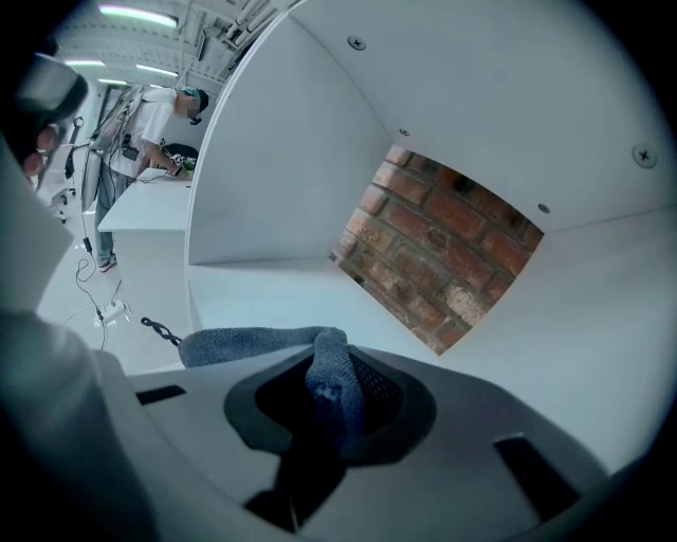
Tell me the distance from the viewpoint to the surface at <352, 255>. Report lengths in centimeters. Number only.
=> 37.0
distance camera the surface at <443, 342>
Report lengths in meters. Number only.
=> 0.265
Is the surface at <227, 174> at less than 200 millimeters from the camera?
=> yes
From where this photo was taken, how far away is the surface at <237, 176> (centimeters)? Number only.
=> 11.0
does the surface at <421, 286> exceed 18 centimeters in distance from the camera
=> yes
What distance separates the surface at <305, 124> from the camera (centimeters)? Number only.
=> 11.6
